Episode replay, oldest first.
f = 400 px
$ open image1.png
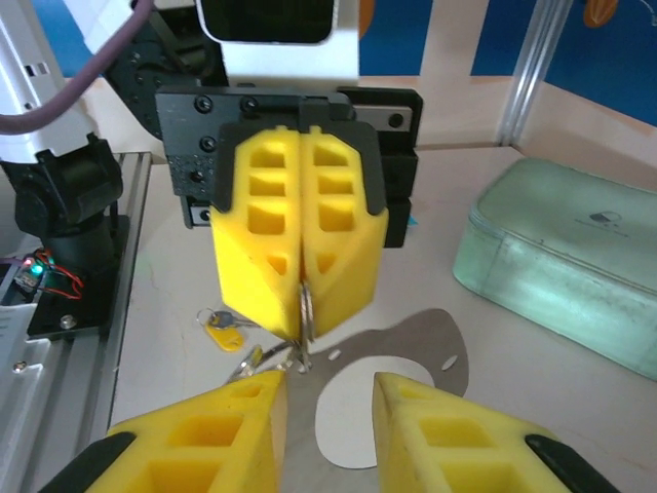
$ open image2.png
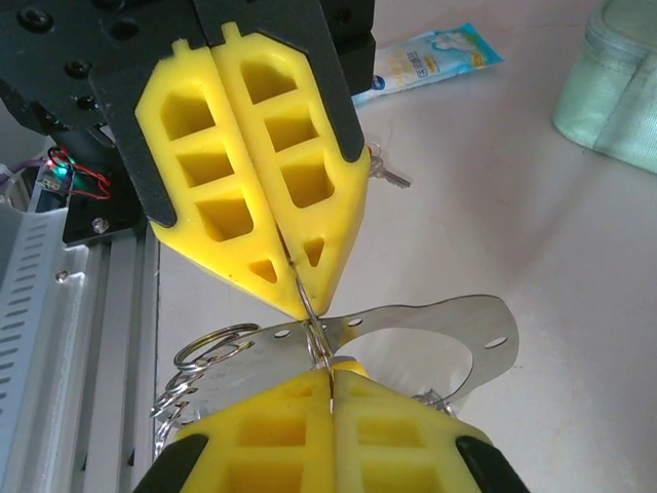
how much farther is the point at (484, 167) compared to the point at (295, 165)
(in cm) 25.5 cm
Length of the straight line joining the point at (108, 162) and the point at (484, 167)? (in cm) 33.0 cm
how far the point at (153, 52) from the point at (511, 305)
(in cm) 25.7 cm
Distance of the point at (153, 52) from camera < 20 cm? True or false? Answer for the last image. True
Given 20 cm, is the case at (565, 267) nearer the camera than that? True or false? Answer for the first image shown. False
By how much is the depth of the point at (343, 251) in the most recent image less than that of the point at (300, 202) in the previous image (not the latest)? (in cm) 2.0 cm
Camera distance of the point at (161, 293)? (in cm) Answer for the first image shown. 42.8 cm
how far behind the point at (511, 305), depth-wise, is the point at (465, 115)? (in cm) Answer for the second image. 11.7 cm
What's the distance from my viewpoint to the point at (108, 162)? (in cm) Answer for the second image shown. 35.7 cm
